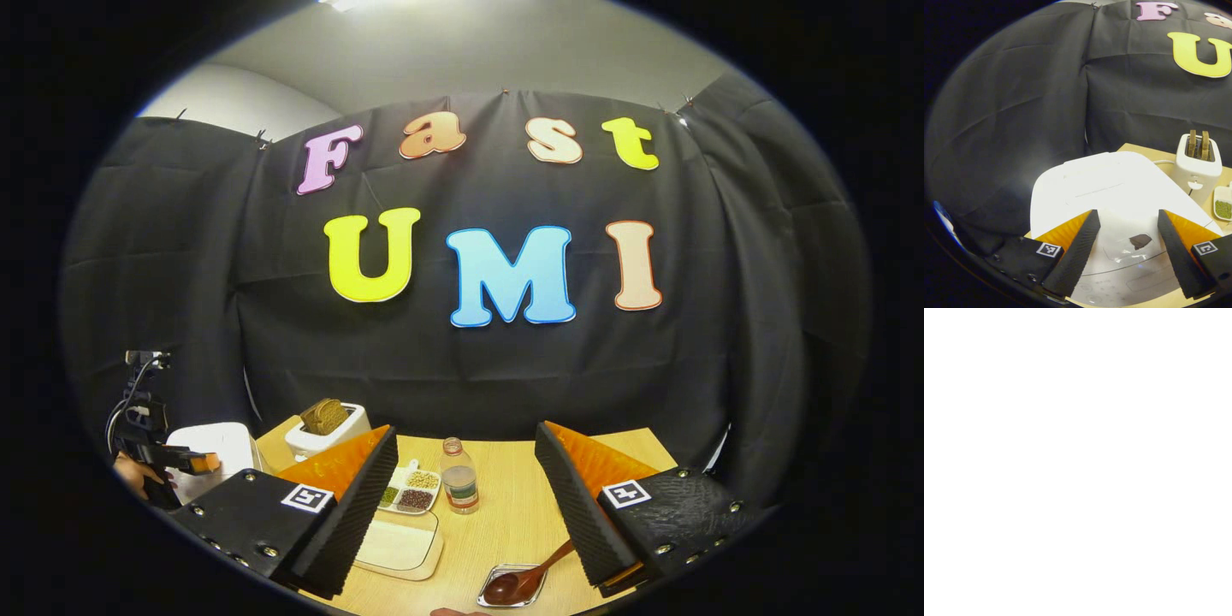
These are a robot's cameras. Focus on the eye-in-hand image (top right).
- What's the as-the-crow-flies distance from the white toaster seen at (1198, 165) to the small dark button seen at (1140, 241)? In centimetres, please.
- 29.3 centimetres
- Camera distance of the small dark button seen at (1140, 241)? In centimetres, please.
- 11.4 centimetres
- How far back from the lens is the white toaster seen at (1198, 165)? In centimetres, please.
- 25.0 centimetres
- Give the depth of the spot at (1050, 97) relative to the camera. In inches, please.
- 27.1 inches
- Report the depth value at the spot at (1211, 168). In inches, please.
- 8.8 inches
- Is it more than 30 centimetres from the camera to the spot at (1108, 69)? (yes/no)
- Yes
